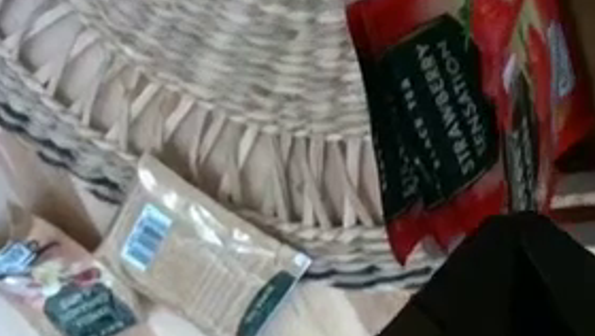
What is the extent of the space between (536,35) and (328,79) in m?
0.093

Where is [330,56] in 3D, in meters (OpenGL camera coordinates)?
(0.012, 0.040, -0.247)

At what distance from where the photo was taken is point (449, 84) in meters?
0.163

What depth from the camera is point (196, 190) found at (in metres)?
0.282

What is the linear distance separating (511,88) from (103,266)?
21.5 centimetres

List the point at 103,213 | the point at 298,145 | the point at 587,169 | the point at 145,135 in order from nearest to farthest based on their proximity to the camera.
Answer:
1. the point at 587,169
2. the point at 298,145
3. the point at 145,135
4. the point at 103,213

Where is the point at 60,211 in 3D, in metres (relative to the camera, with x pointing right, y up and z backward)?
(-0.098, -0.018, -0.323)

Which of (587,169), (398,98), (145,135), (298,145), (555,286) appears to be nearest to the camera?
(555,286)

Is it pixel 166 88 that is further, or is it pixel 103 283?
pixel 103 283

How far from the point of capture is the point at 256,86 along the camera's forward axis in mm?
262

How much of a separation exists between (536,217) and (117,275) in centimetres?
24.8

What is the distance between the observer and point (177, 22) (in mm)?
264

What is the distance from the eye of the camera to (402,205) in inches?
6.51

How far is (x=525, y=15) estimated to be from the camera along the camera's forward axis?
0.563ft

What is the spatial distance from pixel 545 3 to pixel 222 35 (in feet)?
0.402

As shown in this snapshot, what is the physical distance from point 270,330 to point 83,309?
0.087m

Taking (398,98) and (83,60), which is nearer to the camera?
(398,98)

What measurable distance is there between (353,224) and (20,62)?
0.145m

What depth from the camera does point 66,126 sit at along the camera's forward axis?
0.974 ft

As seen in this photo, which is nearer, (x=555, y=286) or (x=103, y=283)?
(x=555, y=286)

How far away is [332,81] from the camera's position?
25.0 centimetres

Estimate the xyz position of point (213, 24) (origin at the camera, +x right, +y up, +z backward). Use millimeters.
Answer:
(-29, 52, -258)

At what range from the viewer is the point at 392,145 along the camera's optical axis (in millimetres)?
161
